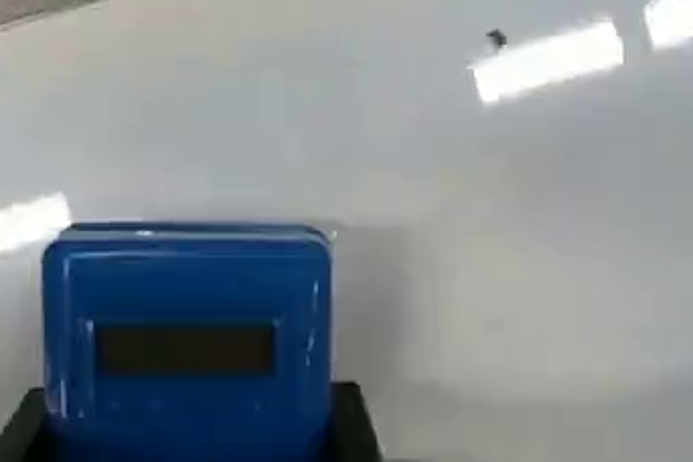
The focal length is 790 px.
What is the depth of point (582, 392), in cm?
15.7
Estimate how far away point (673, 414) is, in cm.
15.4
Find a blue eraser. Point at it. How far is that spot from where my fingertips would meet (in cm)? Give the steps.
Where the fingertips would meet: pixel (198, 412), depth ≈ 15.6 cm
Blue eraser: pixel (187, 345), depth ≈ 13.1 cm
Forward = object depth - fingertip depth = 13.1 - 15.6 = -2.5 cm
Right of the fingertips ≈ -0.1 cm
Down from the fingertips ≈ -2.0 cm
Straight-line distance = √(forward² + right² + down²) = √((-2.5)² + (-0.1)² + (-2.0)²) = 3.2 cm
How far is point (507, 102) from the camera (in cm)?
16.4
